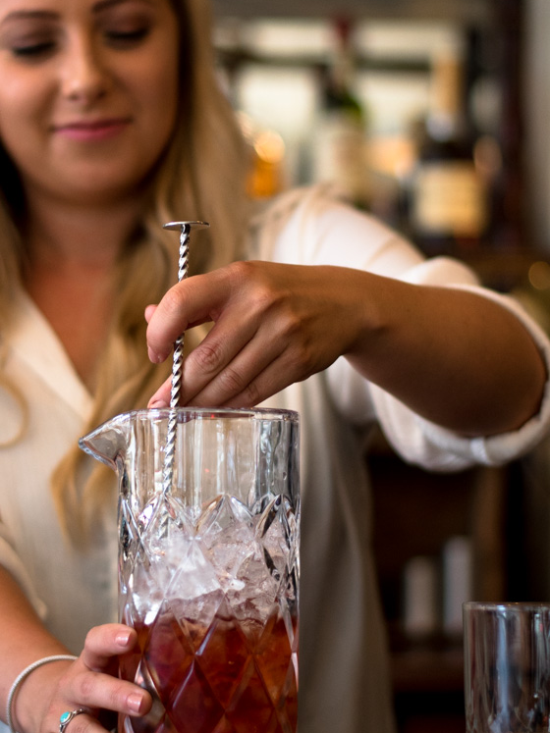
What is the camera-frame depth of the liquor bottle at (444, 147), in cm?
204.5
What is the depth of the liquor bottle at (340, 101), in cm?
207.4
